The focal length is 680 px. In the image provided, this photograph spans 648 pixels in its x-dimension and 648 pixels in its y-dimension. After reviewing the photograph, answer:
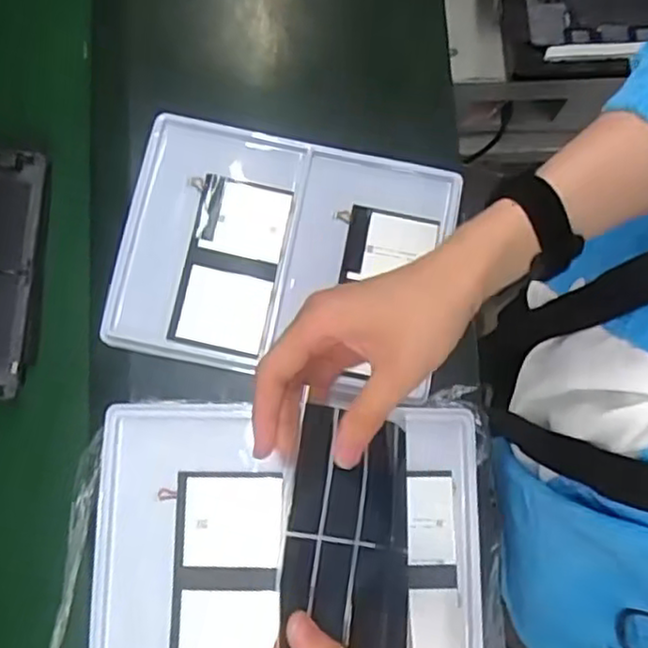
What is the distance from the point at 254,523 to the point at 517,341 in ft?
1.042

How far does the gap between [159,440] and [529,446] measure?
30.8 cm

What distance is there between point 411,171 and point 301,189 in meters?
0.118

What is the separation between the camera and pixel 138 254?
2.210 feet

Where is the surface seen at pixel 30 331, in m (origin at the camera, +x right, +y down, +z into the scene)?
(-0.292, 0.008, 0.670)

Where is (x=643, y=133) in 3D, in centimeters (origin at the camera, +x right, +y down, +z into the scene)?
(17.7, -10.5, 37.9)

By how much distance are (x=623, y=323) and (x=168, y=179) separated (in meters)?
0.453

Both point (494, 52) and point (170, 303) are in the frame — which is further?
point (494, 52)

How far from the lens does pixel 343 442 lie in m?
0.368

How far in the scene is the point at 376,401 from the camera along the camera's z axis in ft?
1.197

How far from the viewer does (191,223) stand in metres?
0.694

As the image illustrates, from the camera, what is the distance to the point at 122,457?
0.582m

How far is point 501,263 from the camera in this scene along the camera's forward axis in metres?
0.375

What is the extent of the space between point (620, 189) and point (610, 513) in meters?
0.207

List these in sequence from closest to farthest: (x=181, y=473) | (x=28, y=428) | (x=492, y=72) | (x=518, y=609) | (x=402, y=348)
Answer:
1. (x=402, y=348)
2. (x=181, y=473)
3. (x=518, y=609)
4. (x=28, y=428)
5. (x=492, y=72)

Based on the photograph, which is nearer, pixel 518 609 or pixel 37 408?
pixel 518 609

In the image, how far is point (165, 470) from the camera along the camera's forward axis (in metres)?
0.588

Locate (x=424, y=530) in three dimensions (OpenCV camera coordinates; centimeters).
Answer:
(8.7, 17.9, 59.0)

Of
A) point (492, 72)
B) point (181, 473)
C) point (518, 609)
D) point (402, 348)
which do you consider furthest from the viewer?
point (492, 72)

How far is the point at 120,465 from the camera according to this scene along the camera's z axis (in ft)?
1.907

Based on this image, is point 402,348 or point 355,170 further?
point 355,170

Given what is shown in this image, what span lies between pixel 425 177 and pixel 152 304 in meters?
0.312

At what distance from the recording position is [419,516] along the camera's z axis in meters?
0.593
